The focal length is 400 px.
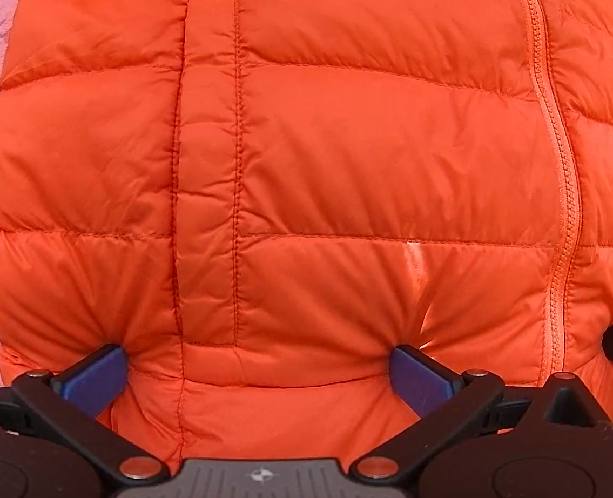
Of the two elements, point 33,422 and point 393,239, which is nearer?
point 33,422

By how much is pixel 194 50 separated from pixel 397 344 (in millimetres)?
120

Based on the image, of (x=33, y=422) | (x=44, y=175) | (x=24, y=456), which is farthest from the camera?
(x=44, y=175)

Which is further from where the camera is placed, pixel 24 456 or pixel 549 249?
pixel 549 249

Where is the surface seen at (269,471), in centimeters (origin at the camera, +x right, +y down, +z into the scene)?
(-0.5, 3.6, 5.8)

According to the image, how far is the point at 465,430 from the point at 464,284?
0.201 feet

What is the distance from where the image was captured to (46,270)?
0.108 meters

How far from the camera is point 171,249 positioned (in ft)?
0.378

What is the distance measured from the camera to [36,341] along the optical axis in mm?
114

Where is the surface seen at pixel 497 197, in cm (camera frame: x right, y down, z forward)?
(6.5, -1.7, 12.6)

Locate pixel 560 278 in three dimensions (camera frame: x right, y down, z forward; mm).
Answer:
(102, 11, 138)

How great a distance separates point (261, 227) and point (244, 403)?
2.30 inches

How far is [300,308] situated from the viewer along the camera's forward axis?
12.0cm

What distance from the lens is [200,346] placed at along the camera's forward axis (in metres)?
0.122

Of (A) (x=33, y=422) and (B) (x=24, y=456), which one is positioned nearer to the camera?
(B) (x=24, y=456)

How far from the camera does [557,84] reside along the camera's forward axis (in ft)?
0.466

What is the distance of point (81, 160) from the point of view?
4.30 inches

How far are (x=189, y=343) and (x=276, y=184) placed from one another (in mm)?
57

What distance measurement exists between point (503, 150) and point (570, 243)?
0.163ft

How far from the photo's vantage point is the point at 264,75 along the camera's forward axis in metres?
0.120

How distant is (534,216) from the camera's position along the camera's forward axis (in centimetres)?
13.0

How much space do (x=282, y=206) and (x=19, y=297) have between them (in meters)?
0.091

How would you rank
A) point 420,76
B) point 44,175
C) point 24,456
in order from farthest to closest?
point 420,76 → point 44,175 → point 24,456
